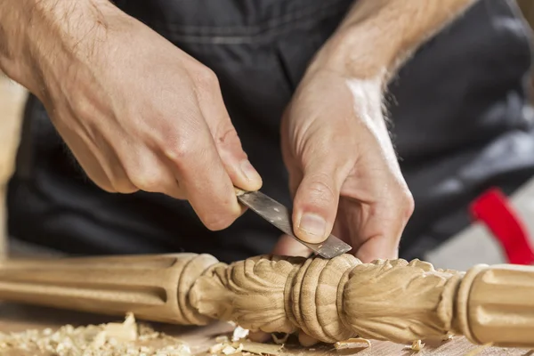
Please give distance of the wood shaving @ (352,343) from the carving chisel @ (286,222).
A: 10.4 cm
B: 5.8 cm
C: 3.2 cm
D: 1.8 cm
A
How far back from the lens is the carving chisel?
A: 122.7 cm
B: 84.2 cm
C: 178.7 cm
B
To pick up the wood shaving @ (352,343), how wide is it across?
0.8 cm.
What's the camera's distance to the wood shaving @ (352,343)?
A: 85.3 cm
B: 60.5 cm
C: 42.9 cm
A
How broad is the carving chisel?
1.5 cm.
